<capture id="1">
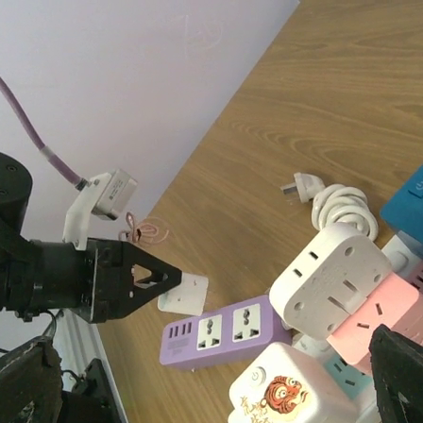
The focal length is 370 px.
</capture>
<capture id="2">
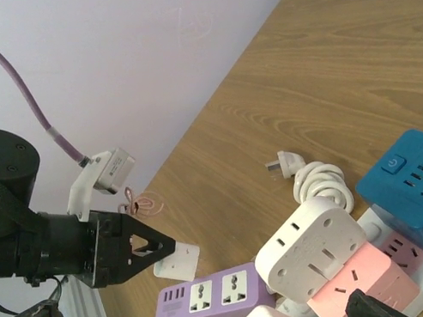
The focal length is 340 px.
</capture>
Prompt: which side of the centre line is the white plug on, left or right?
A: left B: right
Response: B

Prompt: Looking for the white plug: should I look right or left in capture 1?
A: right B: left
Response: A

